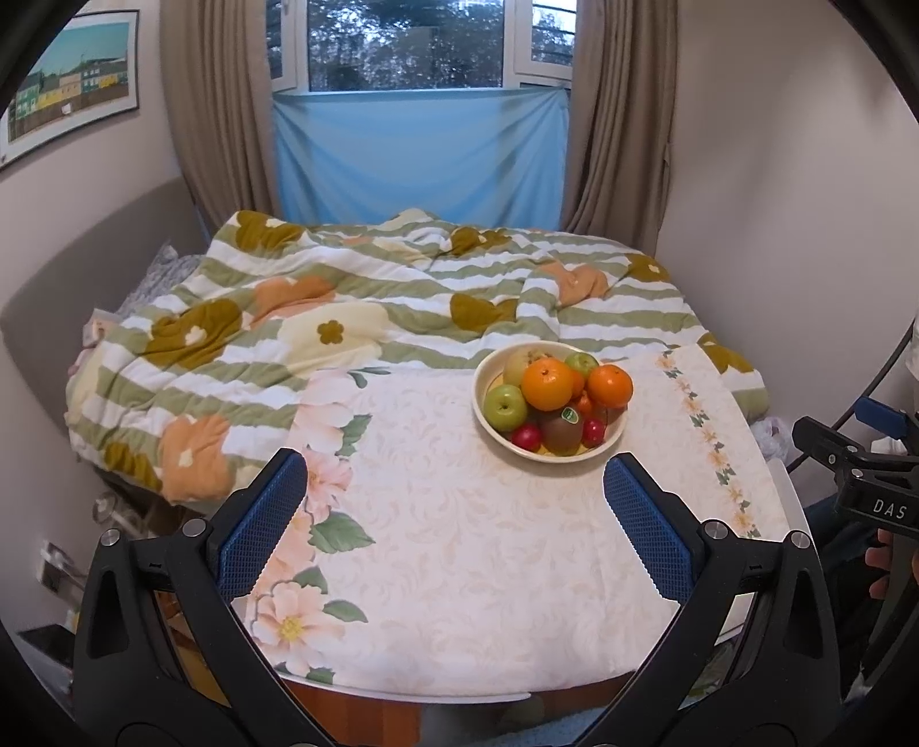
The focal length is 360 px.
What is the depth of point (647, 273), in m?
1.108
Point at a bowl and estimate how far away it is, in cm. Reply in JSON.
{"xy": [489, 369], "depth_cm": 47.2}
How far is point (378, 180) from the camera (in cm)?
143.3
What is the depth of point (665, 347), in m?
0.751
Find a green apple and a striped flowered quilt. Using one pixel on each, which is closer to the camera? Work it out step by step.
Green apple: pixel (505, 405), depth ≈ 38.7 cm
Striped flowered quilt: pixel (189, 395), depth ≈ 67.2 cm
Comparison: 38.7 < 67.2
Answer: green apple
